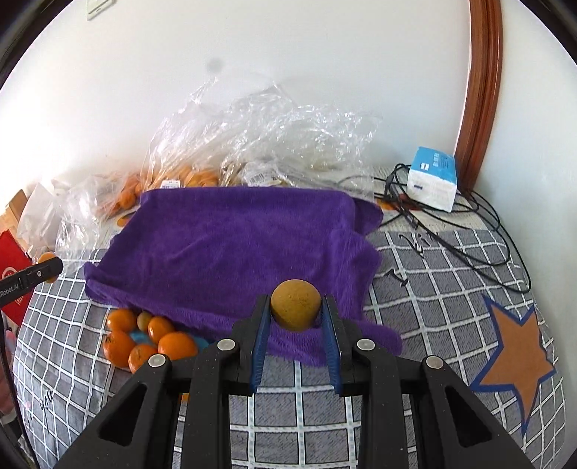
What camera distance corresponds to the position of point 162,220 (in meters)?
0.339

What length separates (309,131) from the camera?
1.147ft

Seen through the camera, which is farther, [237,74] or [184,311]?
[237,74]

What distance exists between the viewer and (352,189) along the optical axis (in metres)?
0.353

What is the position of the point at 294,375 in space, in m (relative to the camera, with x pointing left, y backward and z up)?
(-0.005, -0.179, -0.126)

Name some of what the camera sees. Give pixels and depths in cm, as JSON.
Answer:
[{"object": "purple towel", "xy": [235, 243], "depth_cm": 29.6}, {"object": "blue-white box", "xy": [435, 179], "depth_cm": 30.8}]

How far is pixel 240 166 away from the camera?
1.217 feet

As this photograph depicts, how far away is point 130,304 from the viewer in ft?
0.688

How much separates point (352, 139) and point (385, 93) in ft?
0.464

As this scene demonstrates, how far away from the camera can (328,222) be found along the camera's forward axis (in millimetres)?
306

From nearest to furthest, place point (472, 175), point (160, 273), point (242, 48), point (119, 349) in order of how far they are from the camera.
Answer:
point (119, 349) < point (160, 273) < point (242, 48) < point (472, 175)

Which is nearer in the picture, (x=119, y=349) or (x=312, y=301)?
(x=312, y=301)

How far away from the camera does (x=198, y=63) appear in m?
0.321

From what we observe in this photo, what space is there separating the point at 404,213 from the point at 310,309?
277mm

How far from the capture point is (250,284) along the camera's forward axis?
0.821 ft

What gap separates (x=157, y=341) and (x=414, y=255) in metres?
0.314

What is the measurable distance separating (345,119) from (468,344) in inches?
13.08

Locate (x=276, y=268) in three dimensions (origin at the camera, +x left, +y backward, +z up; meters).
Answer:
(0.013, -0.262, -0.039)
